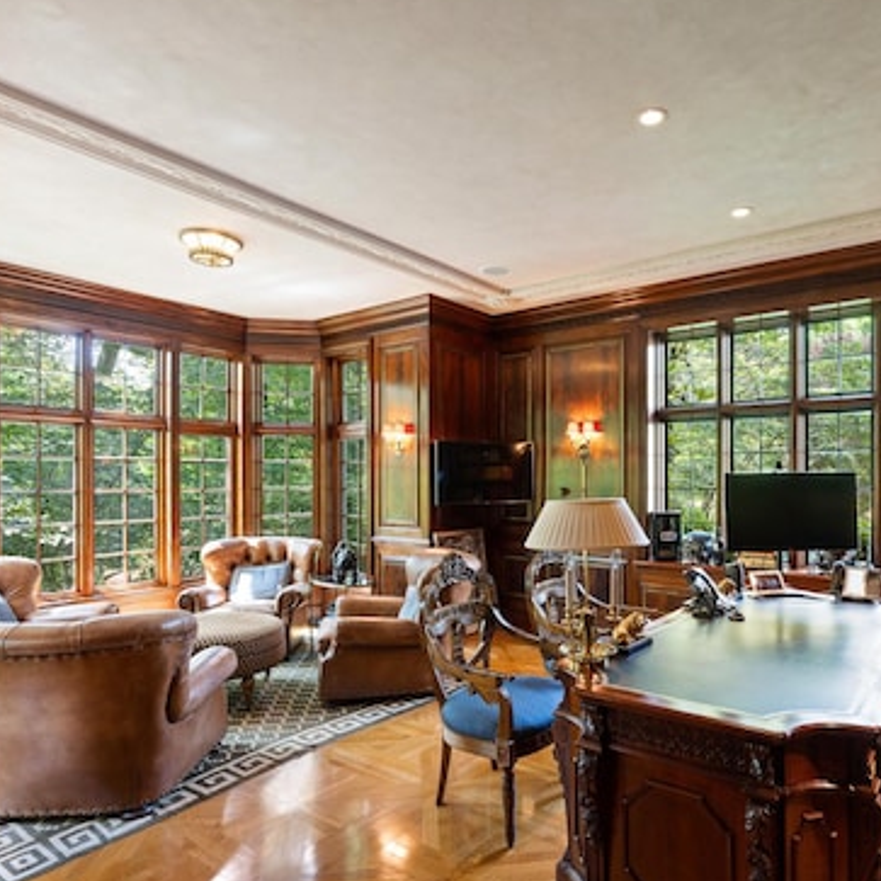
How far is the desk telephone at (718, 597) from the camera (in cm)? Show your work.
Edge pixels: (684, 605), (741, 605)
Actual span across the line of sight ≈ 24.8 cm
Span in the image = 741 − 684 = 57 px
Focal length ≈ 650 px
Distance from the camera = focal length × actual span / span in the image = 650 × 24.8 / 57 = 282.8 cm
